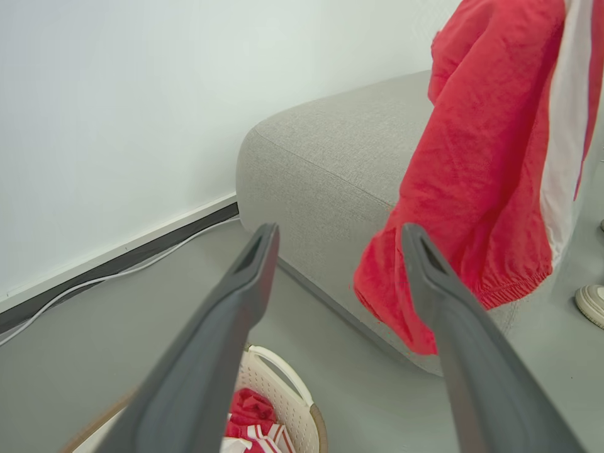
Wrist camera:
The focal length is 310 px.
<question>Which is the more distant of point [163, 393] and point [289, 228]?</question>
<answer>point [289, 228]</answer>
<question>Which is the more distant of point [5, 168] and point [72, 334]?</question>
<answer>point [72, 334]</answer>
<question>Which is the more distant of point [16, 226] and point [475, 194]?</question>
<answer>point [16, 226]</answer>
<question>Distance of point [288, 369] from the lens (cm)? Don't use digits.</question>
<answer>thirty-six centimetres</answer>
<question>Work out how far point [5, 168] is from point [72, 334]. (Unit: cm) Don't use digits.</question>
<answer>twenty-eight centimetres</answer>
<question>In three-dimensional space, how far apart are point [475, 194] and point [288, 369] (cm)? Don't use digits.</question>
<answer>twenty-nine centimetres</answer>
